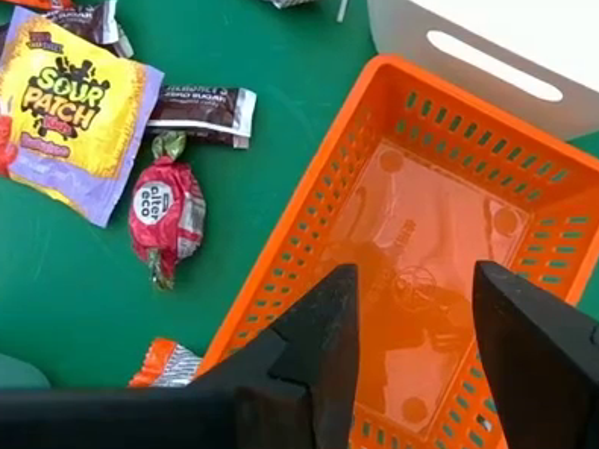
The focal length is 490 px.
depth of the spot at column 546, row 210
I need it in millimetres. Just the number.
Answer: 217
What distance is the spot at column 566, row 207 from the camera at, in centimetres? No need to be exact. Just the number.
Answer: 20
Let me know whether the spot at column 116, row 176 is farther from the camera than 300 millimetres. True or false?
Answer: false
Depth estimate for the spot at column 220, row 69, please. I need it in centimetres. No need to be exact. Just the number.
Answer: 26
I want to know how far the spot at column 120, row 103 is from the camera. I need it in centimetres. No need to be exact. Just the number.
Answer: 24
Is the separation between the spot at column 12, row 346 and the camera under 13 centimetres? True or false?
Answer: false
